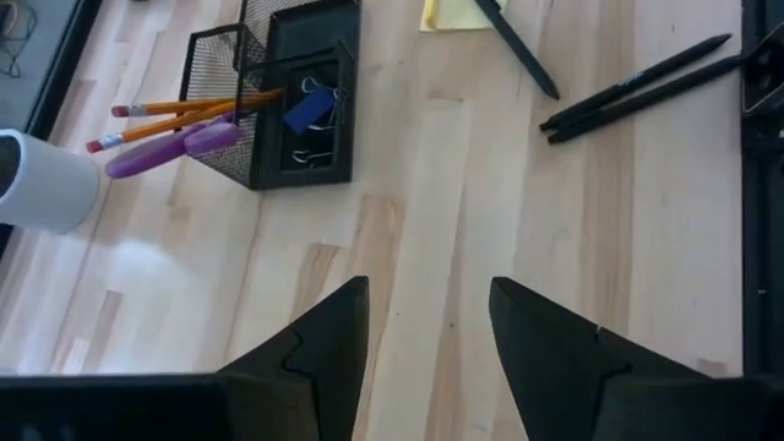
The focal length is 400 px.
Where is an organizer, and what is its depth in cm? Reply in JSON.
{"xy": [289, 43], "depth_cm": 41.5}
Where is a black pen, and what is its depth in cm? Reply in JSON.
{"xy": [703, 48], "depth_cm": 29.2}
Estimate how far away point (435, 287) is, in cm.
31.1
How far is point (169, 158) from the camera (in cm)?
24.2
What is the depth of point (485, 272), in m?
0.30
